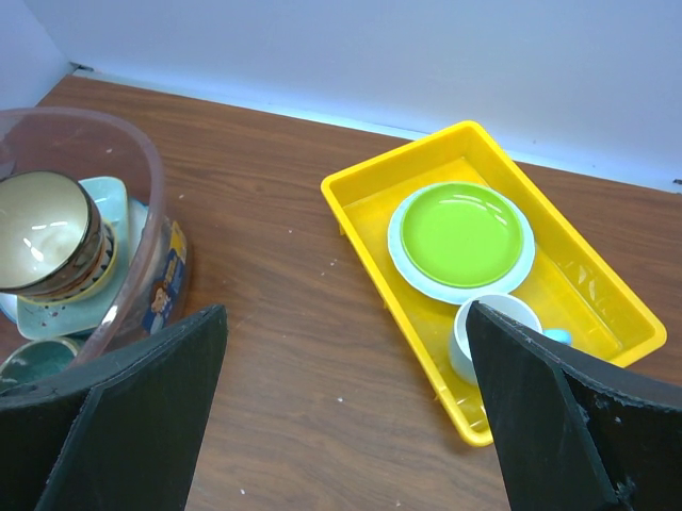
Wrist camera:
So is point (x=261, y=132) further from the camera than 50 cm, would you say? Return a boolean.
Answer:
true
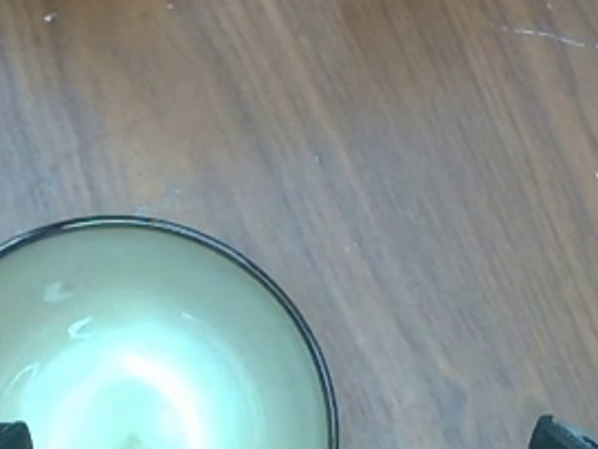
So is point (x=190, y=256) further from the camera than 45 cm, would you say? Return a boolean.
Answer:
false
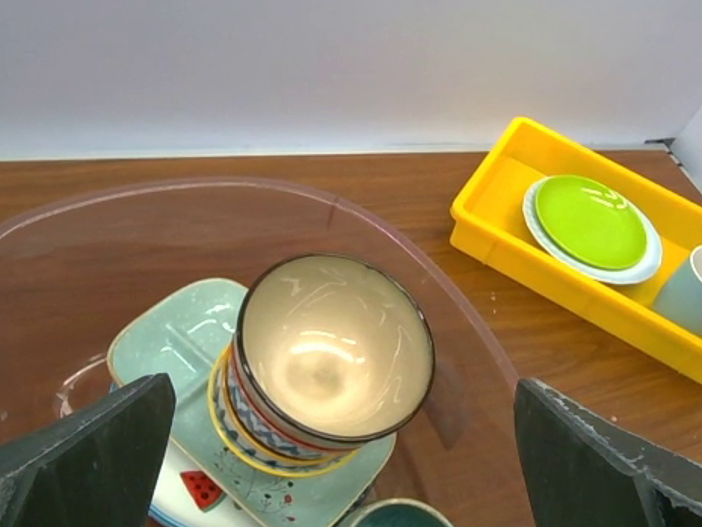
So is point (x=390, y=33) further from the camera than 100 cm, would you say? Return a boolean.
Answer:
false
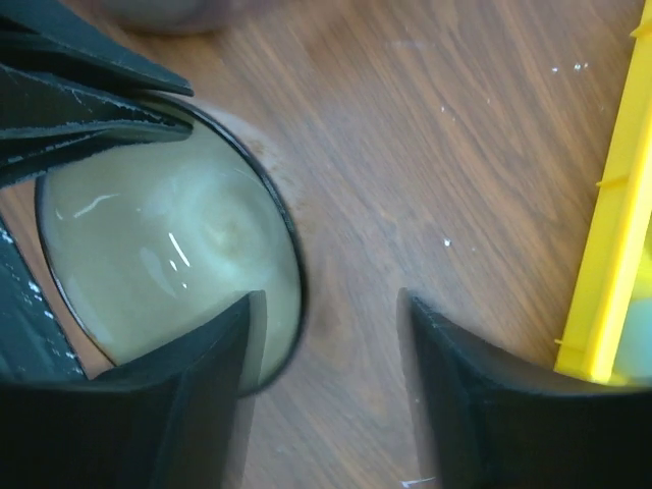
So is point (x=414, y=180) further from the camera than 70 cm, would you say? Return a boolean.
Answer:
false
